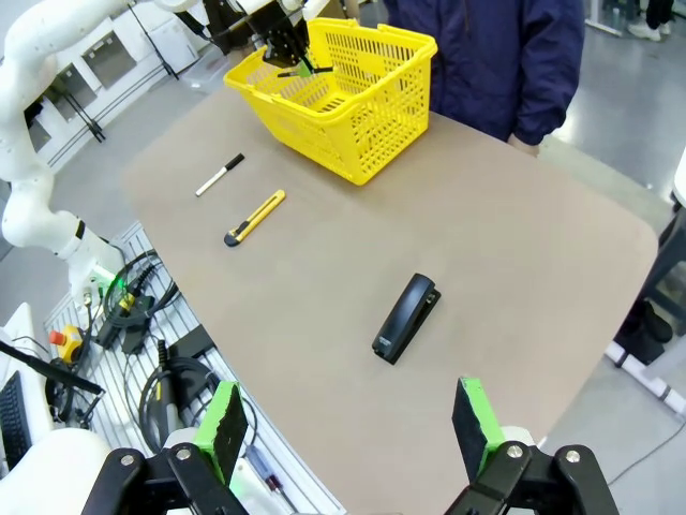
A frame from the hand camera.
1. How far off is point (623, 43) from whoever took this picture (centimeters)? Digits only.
208.4
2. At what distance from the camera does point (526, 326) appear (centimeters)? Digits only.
47.0
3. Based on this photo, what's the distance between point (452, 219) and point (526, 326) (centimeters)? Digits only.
20.6
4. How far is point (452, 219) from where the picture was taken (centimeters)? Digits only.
58.9
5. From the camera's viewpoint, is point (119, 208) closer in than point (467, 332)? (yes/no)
no
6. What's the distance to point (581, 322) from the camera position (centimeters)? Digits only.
44.8
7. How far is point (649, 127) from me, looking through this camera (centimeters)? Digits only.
165.4
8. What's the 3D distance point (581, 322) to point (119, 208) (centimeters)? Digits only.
302.7
